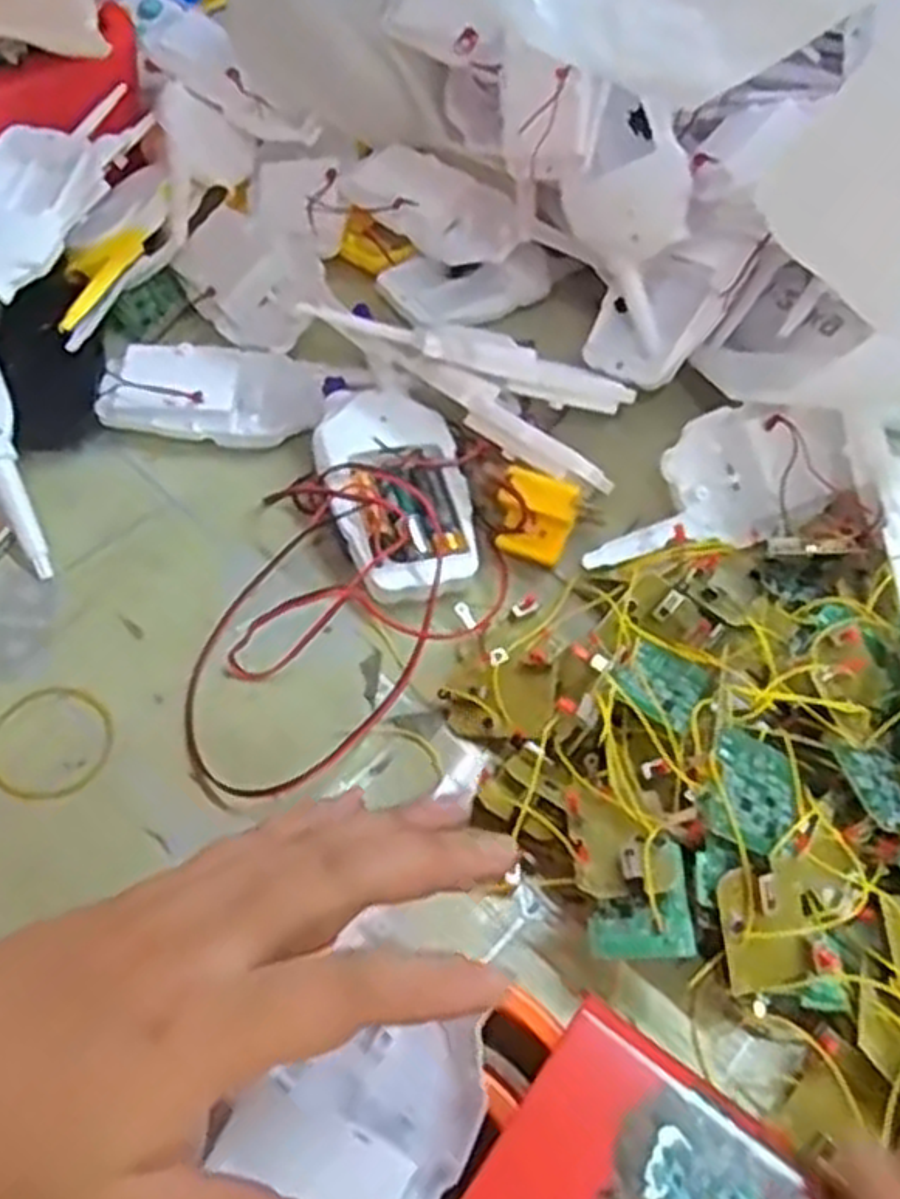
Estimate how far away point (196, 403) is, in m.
0.513
